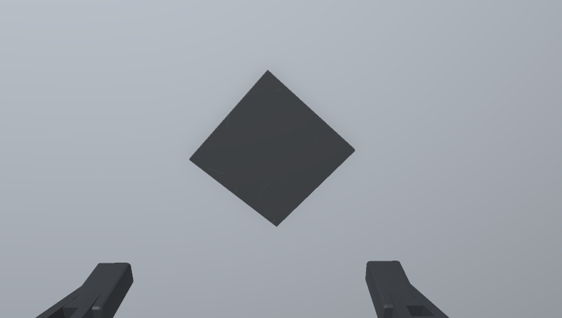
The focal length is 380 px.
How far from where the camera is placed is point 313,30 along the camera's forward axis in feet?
0.752

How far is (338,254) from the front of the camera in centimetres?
29.0

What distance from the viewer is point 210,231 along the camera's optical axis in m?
0.278

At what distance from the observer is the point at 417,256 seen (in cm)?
29.3

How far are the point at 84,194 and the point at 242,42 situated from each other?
0.500 ft

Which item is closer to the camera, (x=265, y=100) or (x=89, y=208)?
(x=265, y=100)

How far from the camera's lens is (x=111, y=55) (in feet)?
0.755

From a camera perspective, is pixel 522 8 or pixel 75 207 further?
pixel 75 207

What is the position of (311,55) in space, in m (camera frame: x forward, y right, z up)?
(0.234, 0.019, 0.064)

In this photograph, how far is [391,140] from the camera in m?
0.257

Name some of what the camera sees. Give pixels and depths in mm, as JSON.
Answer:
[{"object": "tile", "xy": [271, 150], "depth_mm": 252}]

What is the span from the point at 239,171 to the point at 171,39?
0.093m

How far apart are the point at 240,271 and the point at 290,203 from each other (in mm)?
72

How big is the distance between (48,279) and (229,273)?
0.453ft

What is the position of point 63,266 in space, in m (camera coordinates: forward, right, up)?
(0.285, -0.164, -0.081)

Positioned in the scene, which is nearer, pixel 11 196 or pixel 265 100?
pixel 265 100

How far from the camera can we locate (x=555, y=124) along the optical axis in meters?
0.257

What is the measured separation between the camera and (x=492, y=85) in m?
0.246
